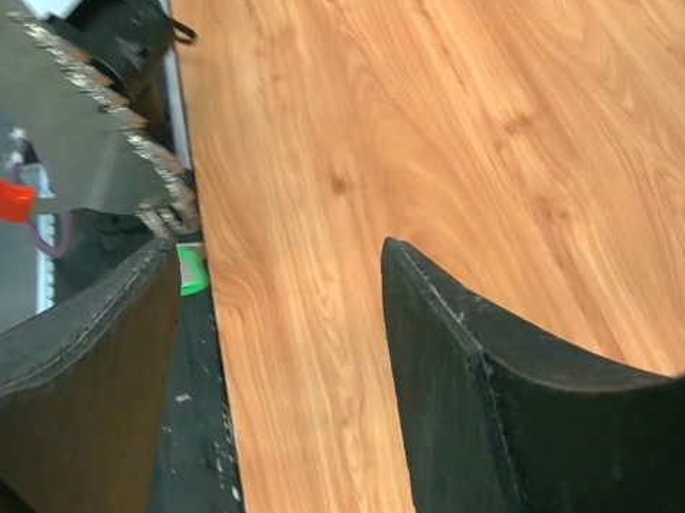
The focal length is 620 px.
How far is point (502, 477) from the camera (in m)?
0.067
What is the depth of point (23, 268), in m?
0.483
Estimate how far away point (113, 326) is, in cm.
9.3
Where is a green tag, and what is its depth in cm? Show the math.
Position in the image: (196, 286)
Edge pixels: (191, 243), (195, 292)
Size in pixels = sqrt((195 - 191)^2 + (292 - 243)^2) = 49 px
Real size ≈ 3.8 cm
Depth = focal length * real size / size in pixels = 620 * 3.8 / 49 = 48.1 cm
